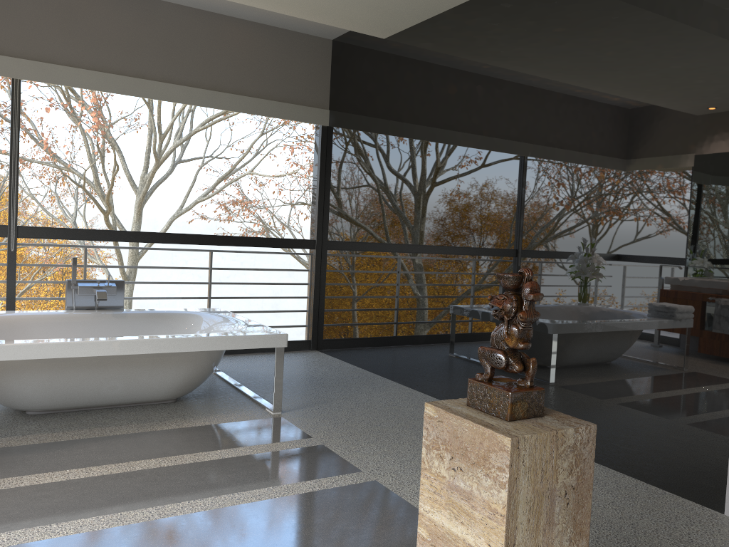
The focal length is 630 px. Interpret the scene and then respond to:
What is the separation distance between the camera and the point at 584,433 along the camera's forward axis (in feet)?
5.05

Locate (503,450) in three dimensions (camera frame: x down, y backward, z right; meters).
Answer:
(0.42, -1.43, 0.32)

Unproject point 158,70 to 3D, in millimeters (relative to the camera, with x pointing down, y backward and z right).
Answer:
(-1637, -5248, -1713)

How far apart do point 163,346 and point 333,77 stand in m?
3.43

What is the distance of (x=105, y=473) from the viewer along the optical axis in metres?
2.87

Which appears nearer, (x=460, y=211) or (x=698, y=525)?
(x=698, y=525)

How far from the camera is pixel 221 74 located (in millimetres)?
5521

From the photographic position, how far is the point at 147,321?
181 inches

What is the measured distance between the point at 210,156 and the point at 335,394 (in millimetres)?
16694

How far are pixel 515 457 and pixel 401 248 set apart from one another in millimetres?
3580

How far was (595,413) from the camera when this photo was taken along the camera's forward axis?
3.36 metres

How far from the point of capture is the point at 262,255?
778 centimetres

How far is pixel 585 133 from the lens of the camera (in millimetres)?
3451

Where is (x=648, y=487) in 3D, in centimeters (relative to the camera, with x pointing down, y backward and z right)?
(106, -304, 136)

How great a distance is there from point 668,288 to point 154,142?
1569 cm

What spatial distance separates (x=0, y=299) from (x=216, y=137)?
3240 mm

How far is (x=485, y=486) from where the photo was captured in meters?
1.48

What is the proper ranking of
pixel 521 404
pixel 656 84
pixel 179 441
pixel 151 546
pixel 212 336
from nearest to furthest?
pixel 521 404
pixel 151 546
pixel 656 84
pixel 179 441
pixel 212 336

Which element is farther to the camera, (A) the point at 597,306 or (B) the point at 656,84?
(A) the point at 597,306

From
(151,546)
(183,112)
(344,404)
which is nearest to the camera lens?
(151,546)

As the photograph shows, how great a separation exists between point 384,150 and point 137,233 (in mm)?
2176

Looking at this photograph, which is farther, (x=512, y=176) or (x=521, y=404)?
(x=512, y=176)

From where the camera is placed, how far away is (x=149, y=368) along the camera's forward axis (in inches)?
148
